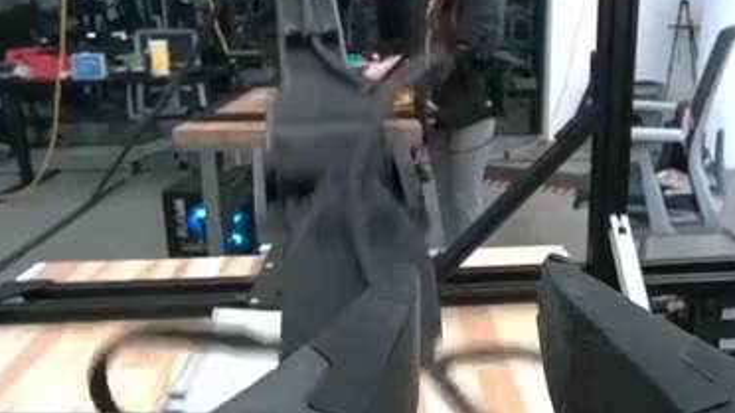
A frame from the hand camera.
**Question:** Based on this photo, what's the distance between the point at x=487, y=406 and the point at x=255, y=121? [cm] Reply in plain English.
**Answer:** In the real scene, the point at x=487, y=406 and the point at x=255, y=121 are separated by 176.0 centimetres, point to point.

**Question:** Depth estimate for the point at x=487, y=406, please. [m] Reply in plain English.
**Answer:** The depth of the point at x=487, y=406 is 0.594 metres.

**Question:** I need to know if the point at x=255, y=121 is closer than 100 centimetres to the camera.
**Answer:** nope

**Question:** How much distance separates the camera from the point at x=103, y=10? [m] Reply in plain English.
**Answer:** In camera coordinates, the point at x=103, y=10 has a depth of 4.875 metres.

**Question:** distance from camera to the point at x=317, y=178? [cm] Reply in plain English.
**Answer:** Seen from the camera, the point at x=317, y=178 lies at a depth of 32.2 centimetres.

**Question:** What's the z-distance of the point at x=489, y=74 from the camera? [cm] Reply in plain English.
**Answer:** In this image, the depth of the point at x=489, y=74 is roughly 220.6 centimetres.

